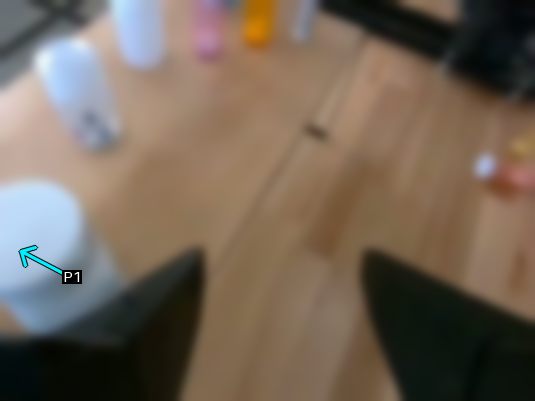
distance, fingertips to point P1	8.5 cm
